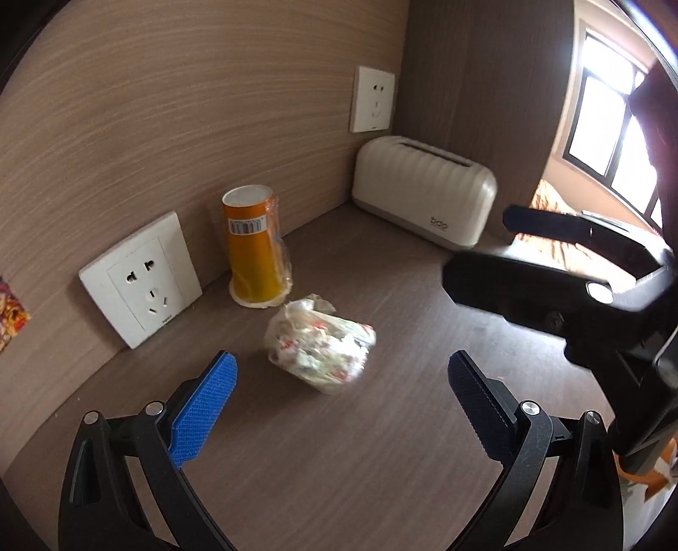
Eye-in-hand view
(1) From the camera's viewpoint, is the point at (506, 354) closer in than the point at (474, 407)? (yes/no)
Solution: no
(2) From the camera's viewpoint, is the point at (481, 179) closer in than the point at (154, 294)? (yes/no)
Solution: no
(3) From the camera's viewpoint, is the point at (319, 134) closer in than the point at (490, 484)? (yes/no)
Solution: no
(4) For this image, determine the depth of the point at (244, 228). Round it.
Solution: I'd estimate 17cm.
